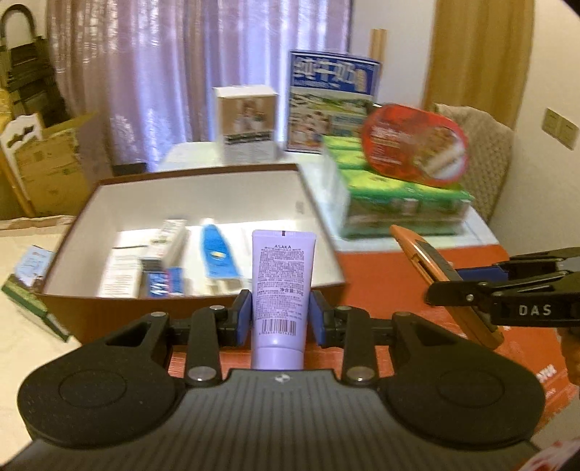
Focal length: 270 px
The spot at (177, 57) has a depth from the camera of 1221 millimeters.
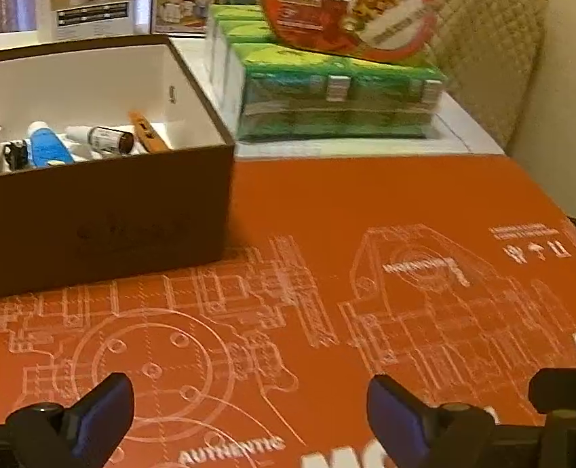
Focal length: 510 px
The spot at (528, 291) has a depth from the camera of 477 millimeters.
